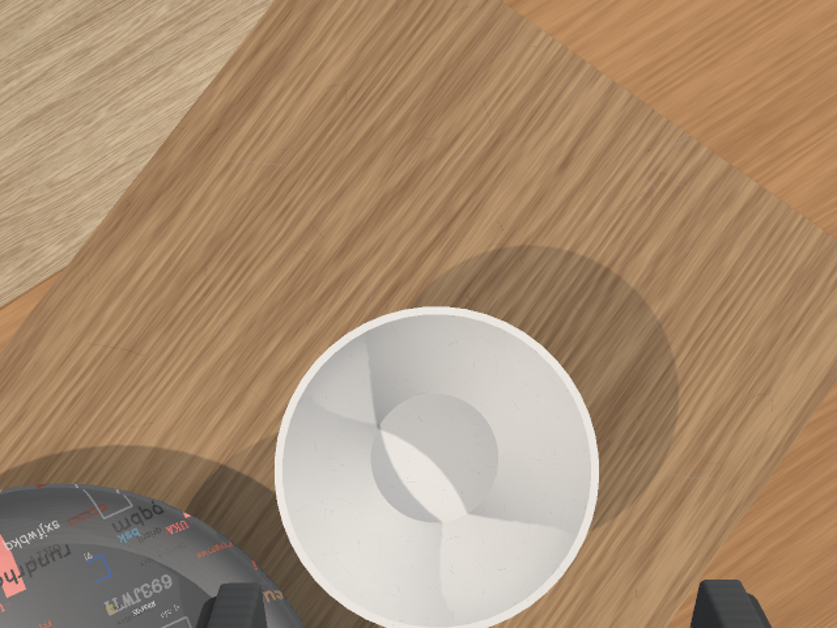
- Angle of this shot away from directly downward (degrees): 4
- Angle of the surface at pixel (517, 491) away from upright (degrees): 48
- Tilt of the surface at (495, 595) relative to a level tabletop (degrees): 51
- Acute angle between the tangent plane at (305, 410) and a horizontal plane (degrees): 55
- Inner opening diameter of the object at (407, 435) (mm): 119
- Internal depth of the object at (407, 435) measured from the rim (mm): 33
